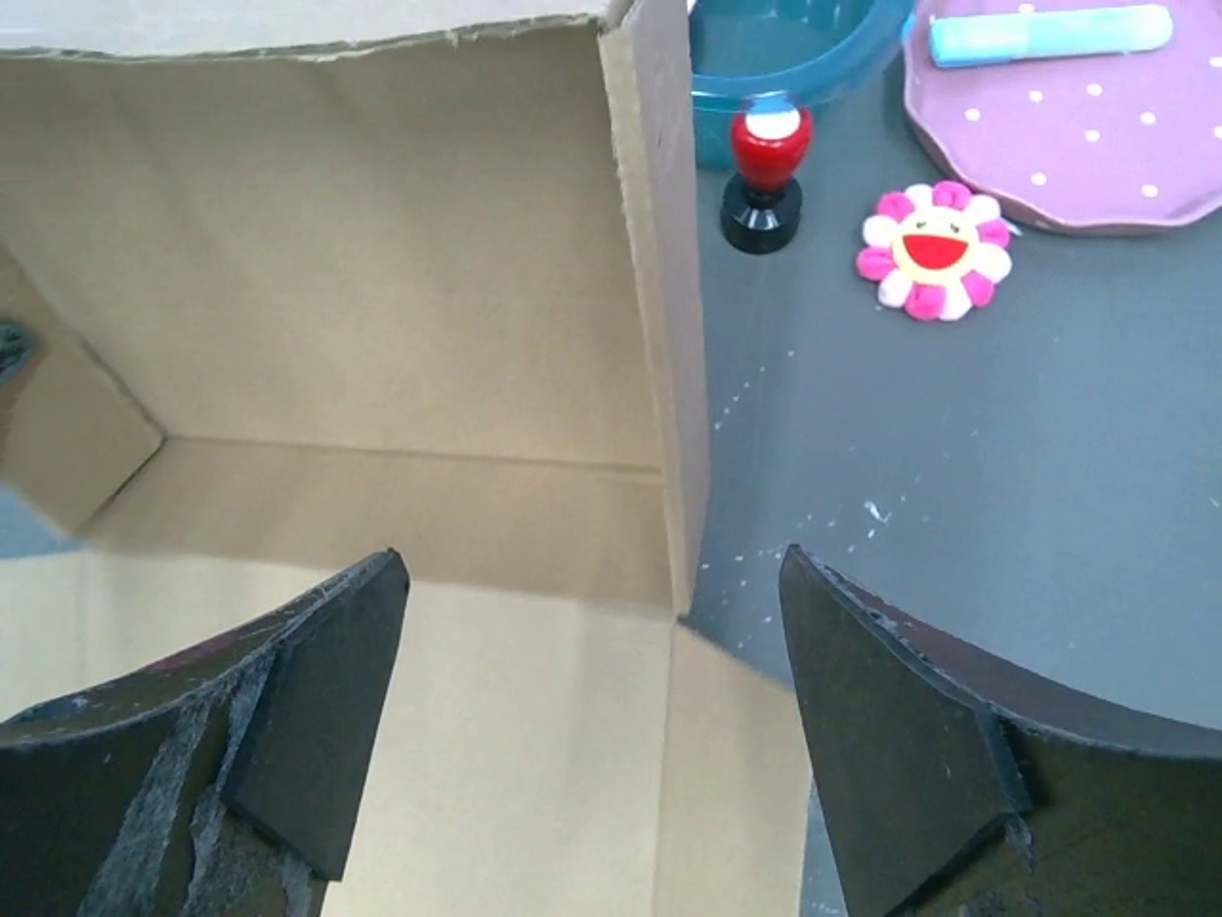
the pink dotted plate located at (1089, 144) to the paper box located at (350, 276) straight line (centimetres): 37
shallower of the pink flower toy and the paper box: paper box
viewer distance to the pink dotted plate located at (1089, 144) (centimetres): 38
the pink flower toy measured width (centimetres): 7
